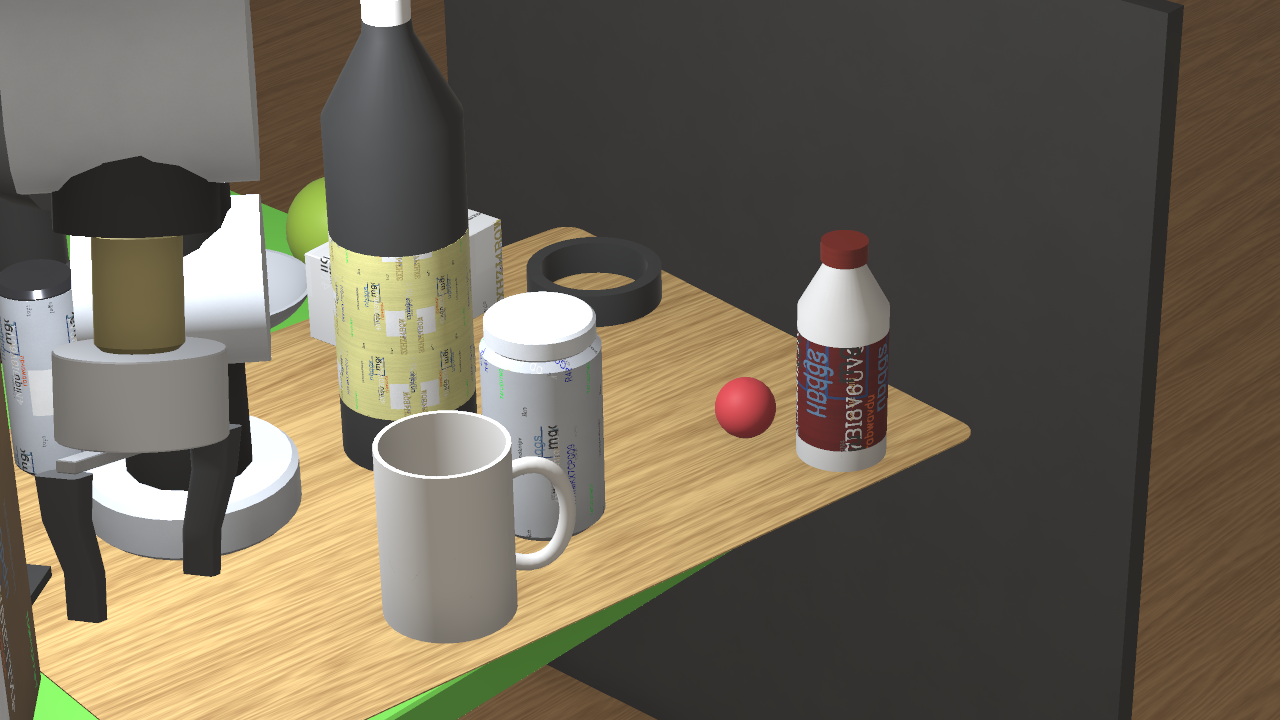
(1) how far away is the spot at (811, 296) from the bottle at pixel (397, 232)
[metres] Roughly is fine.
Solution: About 0.3 metres.
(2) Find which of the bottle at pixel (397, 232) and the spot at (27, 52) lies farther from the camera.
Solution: The bottle at pixel (397, 232) is farther.
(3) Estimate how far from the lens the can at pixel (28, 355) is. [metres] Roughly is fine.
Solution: It's roughly 1.9 metres from the lens.
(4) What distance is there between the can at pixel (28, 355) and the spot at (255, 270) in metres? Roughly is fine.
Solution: That's roughly 0.2 metres.
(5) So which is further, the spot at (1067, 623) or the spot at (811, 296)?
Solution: My answer is the spot at (1067, 623).
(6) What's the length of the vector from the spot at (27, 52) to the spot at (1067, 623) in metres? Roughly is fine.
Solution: Best guess: 1.2 metres.
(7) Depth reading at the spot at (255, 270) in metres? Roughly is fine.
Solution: Roughly 1.8 metres.
